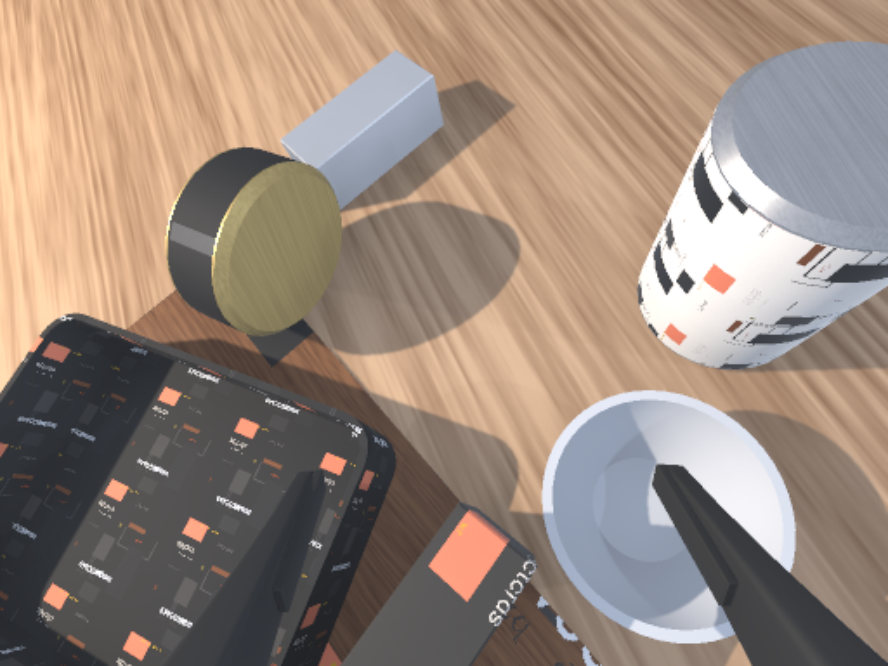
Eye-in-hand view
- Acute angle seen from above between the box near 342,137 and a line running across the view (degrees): 42
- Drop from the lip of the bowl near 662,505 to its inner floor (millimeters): 31
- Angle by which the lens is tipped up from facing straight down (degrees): 24
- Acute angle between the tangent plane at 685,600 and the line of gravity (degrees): 31
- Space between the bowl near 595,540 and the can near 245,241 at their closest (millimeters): 142
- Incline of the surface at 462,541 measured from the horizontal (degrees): 0
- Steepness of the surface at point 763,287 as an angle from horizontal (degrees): 90
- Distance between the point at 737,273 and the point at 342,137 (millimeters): 203
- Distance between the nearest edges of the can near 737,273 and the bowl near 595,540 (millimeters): 27
